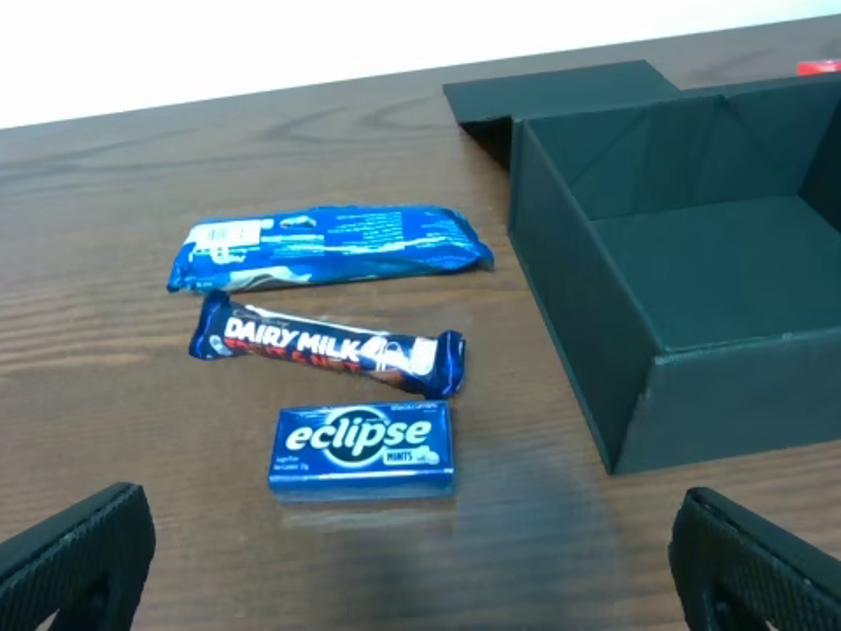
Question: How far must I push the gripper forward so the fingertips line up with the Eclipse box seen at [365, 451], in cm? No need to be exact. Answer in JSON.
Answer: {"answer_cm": 12}

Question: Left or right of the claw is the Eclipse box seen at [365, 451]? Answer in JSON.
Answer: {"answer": "left"}

